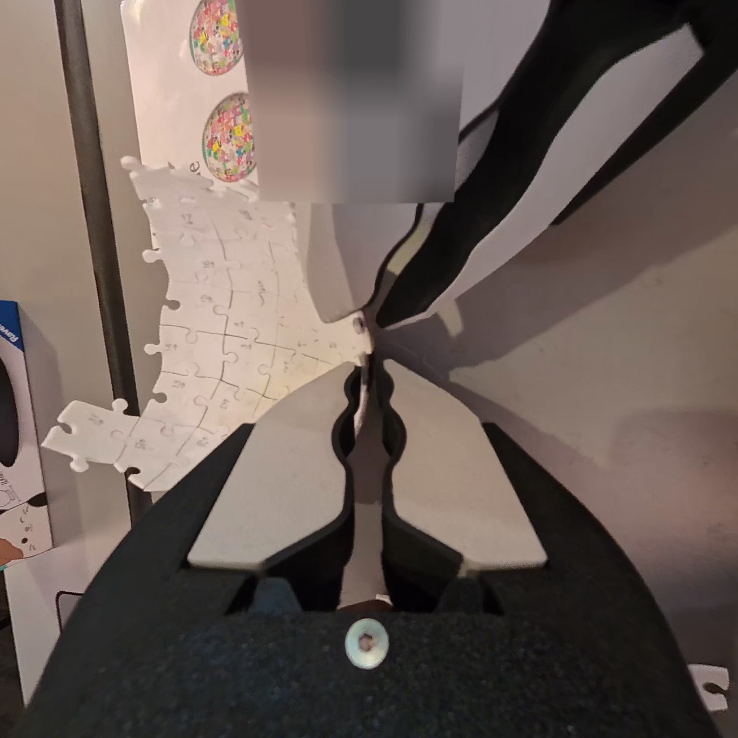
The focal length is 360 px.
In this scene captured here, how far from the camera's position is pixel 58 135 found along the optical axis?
260 millimetres

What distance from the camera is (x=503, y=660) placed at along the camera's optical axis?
0.147 ft

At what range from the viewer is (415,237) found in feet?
0.575

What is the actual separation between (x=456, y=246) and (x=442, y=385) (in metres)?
0.086

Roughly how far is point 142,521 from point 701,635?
0.680 feet

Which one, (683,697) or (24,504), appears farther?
(24,504)

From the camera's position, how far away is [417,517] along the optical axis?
0.225ft

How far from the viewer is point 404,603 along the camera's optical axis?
17.8 centimetres

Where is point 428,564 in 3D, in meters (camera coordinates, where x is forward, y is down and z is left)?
(0.066, 0.037, -0.011)

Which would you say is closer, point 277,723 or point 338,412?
point 277,723

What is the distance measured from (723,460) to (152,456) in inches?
9.30

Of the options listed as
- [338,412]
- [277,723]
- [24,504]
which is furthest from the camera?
[24,504]

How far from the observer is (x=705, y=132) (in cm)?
13.9

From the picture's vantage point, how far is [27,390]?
27.8 cm

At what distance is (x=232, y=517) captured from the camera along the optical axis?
0.069 meters

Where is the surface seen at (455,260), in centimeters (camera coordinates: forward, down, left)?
(10.0, -2.9, -2.4)

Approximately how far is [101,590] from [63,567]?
12.26 inches

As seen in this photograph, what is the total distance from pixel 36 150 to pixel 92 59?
7.5 cm

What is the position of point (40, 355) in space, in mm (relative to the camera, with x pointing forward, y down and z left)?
(274, -9, 244)

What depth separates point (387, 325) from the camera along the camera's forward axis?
123 millimetres

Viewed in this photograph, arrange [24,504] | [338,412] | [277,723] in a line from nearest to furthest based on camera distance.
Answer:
[277,723] → [338,412] → [24,504]

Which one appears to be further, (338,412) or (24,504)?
(24,504)

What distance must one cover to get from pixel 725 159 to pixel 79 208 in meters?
0.350
